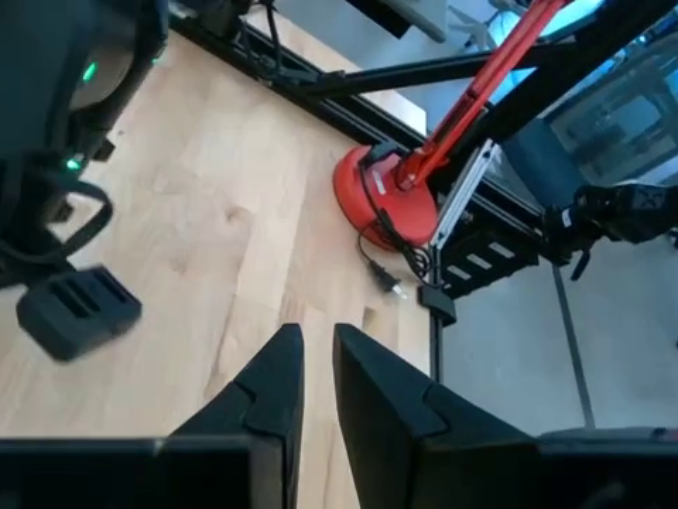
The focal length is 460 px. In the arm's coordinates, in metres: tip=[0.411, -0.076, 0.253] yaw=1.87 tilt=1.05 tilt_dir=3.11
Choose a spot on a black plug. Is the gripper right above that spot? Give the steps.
Black plug: at (387, 282)
Where the gripper would land: (92, 490)
Offset right in the picture ≈ 0.266 m
Offset up in the picture ≈ 0.228 m
Picture right, in the arm's axes = (cos(yaw), sin(yaw)) = (cos(1.87), sin(1.87)) = (-0.295, 0.956)
Picture up, in the arm's axes = (-sin(yaw), cos(yaw)) = (-0.956, -0.295)
Move = offset right · picture right + offset up · picture up = 0.266 · (-0.295, 0.956) + 0.228 · (-0.956, -0.295) = (-0.296, 0.187) m
Goal = tip + move = (0.411, -0.076) + (-0.296, 0.187) = (0.115, 0.111) m
Distance to move = √((-0.296)² + 0.187²) = 0.350 m
Lined up (within 0.02 m)? 0.350 ≥ 0.02, so no
